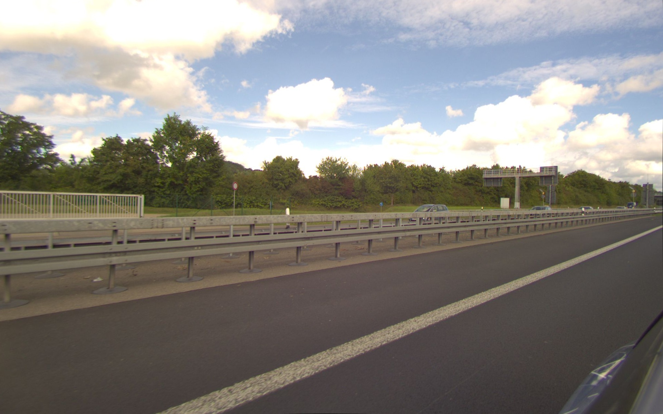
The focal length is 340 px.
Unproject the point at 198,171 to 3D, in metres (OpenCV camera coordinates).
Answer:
(-16.37, -3.90, 43.68)

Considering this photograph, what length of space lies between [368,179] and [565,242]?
66.1 meters

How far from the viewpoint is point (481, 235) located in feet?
54.6

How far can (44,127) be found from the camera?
39.6m

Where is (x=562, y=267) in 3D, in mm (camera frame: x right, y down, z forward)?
(5605, 1470, 8159)

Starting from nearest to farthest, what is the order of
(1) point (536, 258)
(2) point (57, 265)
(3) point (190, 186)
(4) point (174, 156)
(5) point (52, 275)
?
(2) point (57, 265) → (5) point (52, 275) → (1) point (536, 258) → (4) point (174, 156) → (3) point (190, 186)

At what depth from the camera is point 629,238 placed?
49.0 feet

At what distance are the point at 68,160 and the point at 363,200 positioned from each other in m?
54.3

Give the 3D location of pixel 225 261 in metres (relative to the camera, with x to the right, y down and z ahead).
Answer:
(-2.65, 1.47, 8.97)

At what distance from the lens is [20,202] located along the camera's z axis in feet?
66.4

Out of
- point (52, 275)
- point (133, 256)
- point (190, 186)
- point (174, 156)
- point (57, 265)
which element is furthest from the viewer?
point (190, 186)

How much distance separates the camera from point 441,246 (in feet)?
39.4

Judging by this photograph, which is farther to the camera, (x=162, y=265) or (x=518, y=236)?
(x=518, y=236)

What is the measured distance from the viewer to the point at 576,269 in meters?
7.92

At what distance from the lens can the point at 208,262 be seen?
349 inches

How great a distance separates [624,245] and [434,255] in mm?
8292

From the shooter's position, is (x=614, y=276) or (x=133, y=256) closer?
(x=133, y=256)

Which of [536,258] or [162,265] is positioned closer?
[162,265]

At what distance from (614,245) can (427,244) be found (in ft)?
21.9

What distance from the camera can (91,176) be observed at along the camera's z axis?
1564 inches

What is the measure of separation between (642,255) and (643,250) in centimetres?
167

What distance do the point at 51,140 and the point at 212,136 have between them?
17.8 metres

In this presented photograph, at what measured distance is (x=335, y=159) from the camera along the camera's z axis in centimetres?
7912
